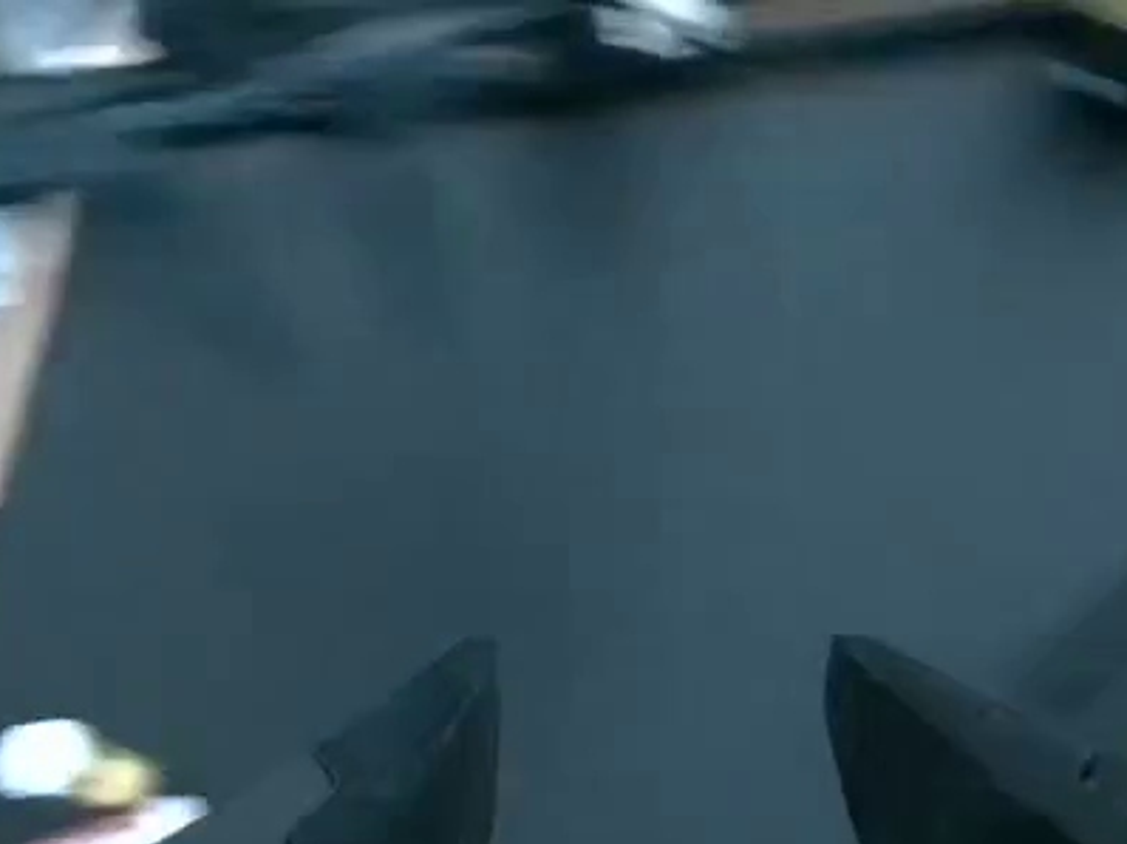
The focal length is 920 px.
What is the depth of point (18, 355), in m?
0.514
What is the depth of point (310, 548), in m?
0.444
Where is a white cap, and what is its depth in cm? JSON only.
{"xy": [38, 760], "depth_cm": 35.4}
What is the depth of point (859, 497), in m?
0.428
